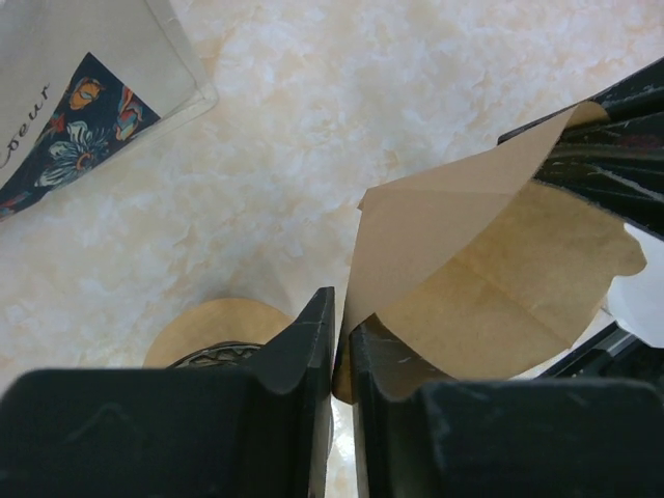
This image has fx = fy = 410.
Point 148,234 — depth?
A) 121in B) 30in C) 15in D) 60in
C)

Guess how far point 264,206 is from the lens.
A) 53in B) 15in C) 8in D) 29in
B)

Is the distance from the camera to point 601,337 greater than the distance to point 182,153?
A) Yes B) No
A)

